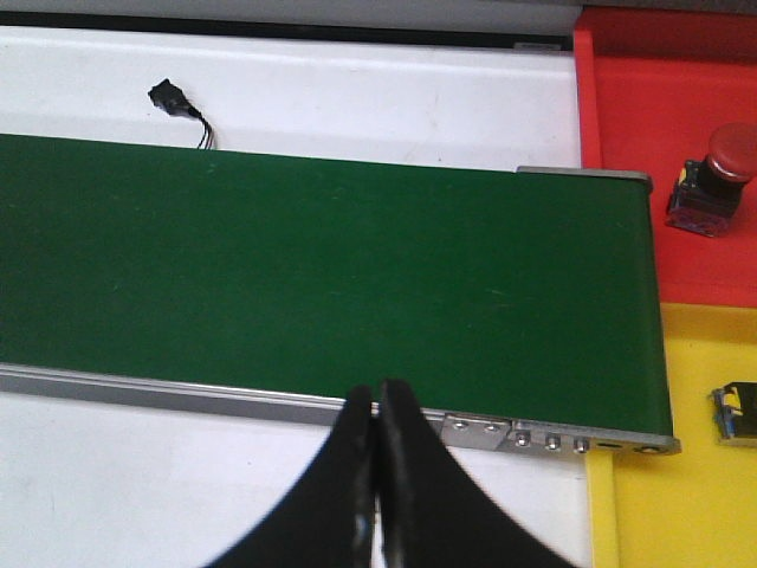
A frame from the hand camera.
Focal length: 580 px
The side of the gripper that the yellow tray at (x=673, y=497) is on is the right.
In the gripper's frame, the yellow tray at (x=673, y=497) sits relative to its pointing line, up or down, at 16.4 centimetres down.
Relative to where the gripper currently aims, the red tray at (x=639, y=117) lies 19.6 centimetres right and 2.2 centimetres up.
From the fingertips, the distance to the red button at (x=713, y=178) comes to 32.7 centimetres.
Ignoring sideways offset, the red tray at (x=639, y=117) is ahead of the fingertips along the tool axis by 36.4 centimetres.
The fingertips would draw even with the yellow tray at (x=673, y=497) after a forward move of 16.7 centimetres.
